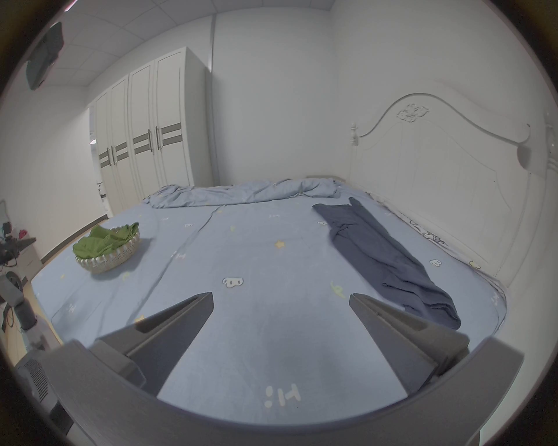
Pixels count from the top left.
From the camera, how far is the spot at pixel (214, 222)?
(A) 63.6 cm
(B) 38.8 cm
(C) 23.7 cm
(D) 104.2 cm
(A) 63.6 cm

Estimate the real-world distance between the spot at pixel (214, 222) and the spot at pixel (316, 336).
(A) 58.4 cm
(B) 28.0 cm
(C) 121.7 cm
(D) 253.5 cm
(A) 58.4 cm

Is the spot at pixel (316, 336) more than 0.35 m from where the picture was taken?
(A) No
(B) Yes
(A) No

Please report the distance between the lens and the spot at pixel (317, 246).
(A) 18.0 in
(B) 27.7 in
(A) 18.0 in

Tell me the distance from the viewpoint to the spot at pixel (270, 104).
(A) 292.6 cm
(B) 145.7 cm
(B) 145.7 cm

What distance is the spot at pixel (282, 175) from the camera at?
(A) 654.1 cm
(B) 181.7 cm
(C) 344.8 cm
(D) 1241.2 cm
(B) 181.7 cm

